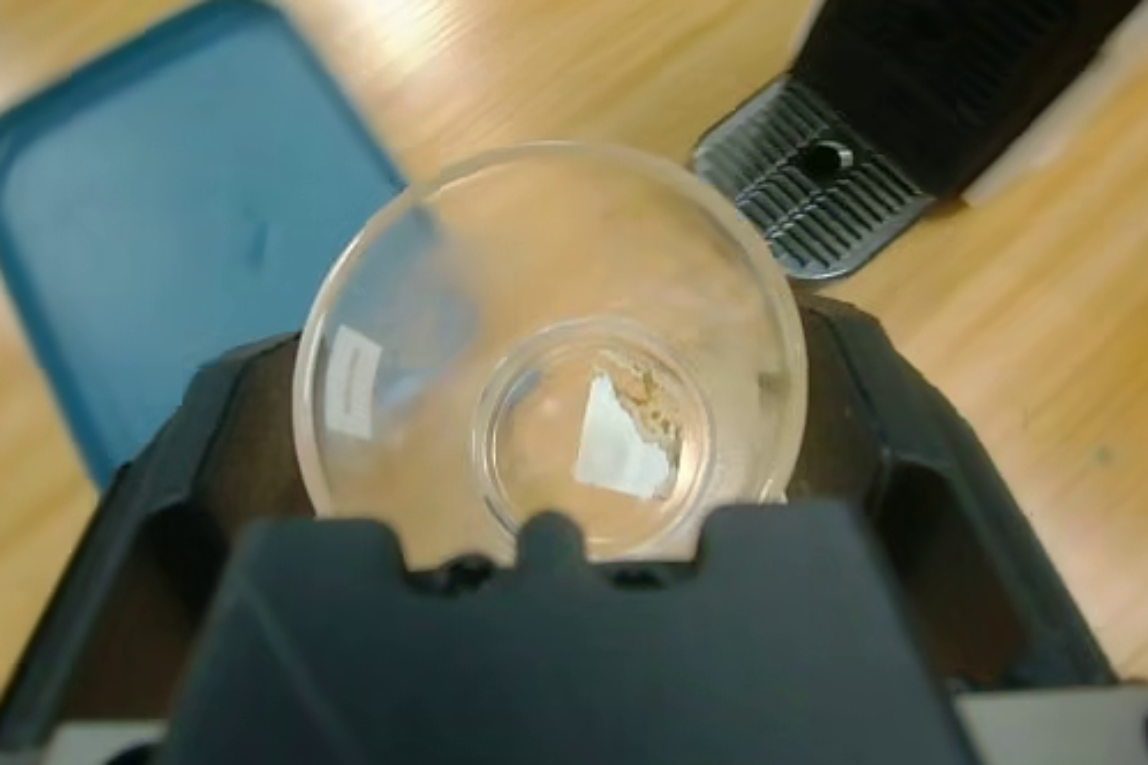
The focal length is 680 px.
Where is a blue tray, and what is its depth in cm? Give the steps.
Position in the image: (169, 199)
Endpoints: (21, 319), (347, 102)
Apparent span = sqrt((347 - 21)^2 + (319 - 102)^2) = 392 px
Actual span: about 17.3 cm
Depth = focal length * actual span / apparent span = 680 * 17.3 / 392 = 30.0 cm
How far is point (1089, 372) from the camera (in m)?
0.27
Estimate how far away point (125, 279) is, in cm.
30.5
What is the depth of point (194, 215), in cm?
31.2
